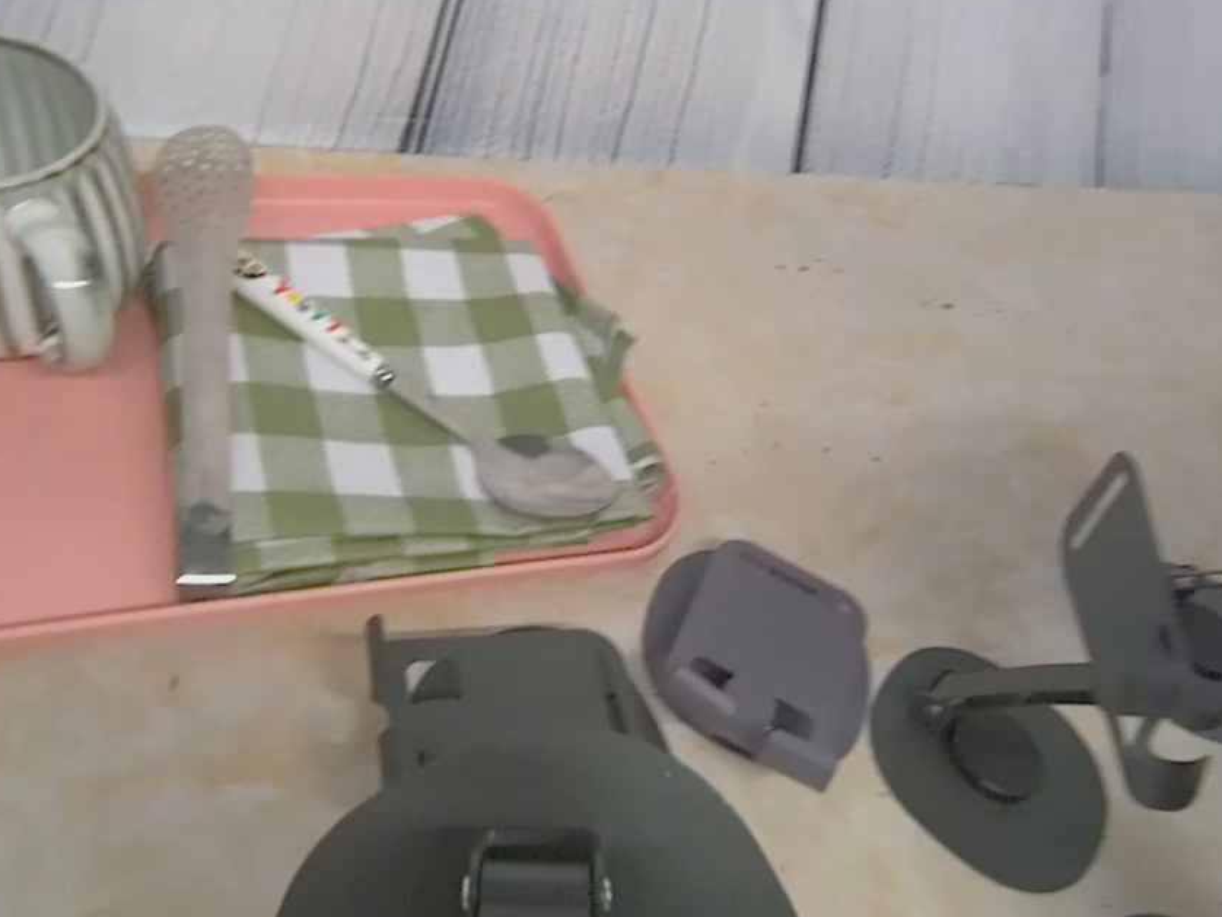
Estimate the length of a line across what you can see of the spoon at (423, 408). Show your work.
Physical size ≈ 13.7 cm
Opposite edges: (281, 325), (599, 511)
Size in pixels = √((599 - 281)² + (511 - 325)²) = 368 px
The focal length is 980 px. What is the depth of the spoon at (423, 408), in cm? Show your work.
Depth = focal length · physical size / size in pixels = 980 · 13.7 / 368 = 36.5 cm
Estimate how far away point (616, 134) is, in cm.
54.7
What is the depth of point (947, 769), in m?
0.33
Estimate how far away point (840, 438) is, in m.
0.43
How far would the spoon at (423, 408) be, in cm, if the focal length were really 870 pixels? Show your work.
Depth = focal length · physical size / size in pixels = 870 · 13.7 / 368 = 32.4 cm
